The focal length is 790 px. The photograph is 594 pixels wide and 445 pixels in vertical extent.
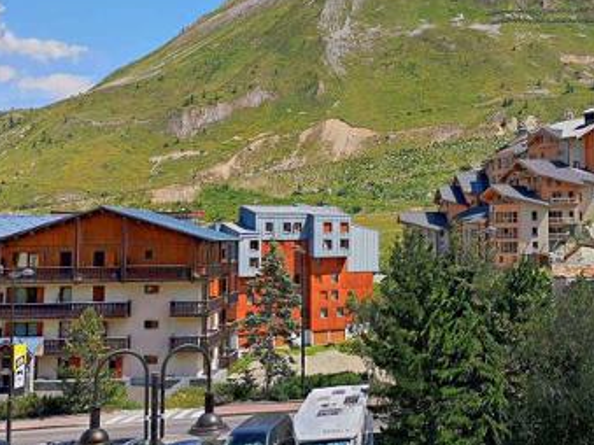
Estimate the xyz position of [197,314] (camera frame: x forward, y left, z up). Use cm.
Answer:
(5501, 658, -615)

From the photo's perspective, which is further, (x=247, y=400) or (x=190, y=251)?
(x=190, y=251)

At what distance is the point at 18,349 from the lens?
39.9 meters

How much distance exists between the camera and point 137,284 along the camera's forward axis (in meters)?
56.3

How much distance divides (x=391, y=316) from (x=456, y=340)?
7.73 feet

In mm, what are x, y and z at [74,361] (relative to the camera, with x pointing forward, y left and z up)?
(50869, 13345, -8410)

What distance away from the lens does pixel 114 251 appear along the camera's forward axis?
187ft

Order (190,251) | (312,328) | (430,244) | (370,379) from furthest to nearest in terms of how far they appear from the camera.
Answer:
(312,328), (190,251), (370,379), (430,244)

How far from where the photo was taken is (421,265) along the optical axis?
77.3 ft

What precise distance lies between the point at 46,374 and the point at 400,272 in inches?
1534

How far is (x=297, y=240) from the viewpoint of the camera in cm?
6962

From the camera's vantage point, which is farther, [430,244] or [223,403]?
[223,403]

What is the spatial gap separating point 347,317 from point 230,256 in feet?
40.4

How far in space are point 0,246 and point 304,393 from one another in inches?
997

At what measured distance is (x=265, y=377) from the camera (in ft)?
168

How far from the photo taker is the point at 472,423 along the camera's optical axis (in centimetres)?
2053

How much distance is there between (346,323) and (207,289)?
17.9m

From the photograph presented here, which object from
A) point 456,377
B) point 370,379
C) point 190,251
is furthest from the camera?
point 190,251

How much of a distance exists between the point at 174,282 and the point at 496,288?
1366 inches

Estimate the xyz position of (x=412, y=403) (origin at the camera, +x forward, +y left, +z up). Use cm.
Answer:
(2156, -317, -493)

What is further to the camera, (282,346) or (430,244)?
(282,346)

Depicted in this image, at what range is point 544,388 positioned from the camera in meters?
18.7

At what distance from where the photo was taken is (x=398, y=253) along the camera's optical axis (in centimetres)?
2483
